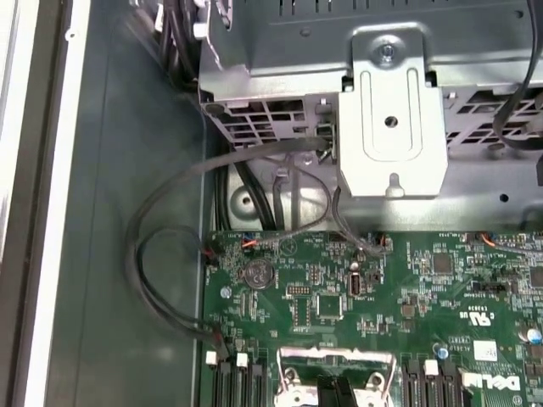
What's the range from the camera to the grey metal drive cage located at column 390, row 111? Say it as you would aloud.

Twelve centimetres

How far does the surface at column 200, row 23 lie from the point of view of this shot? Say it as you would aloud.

Nine centimetres

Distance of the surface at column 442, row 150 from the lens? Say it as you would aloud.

Twelve centimetres

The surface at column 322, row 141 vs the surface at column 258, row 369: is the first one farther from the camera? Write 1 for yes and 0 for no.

0

